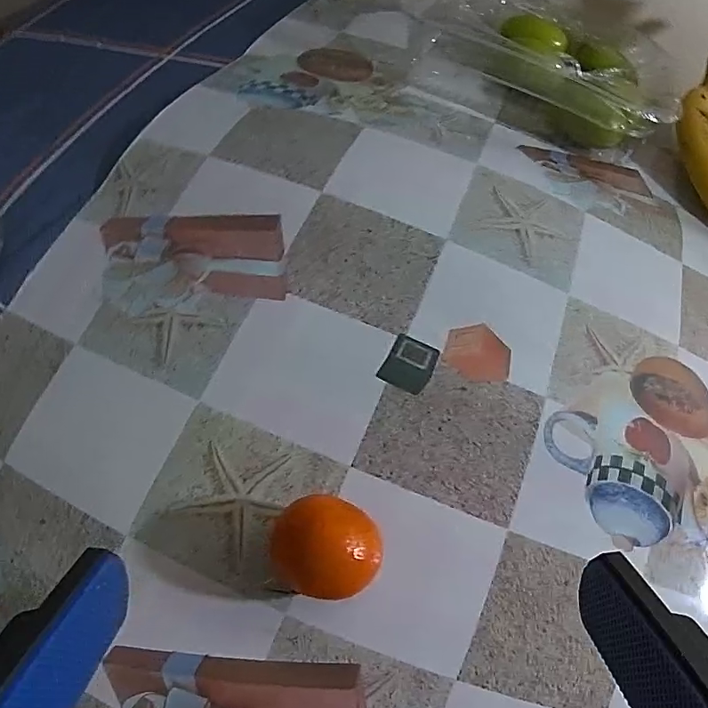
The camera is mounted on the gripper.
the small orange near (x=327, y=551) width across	3.6 centimeters
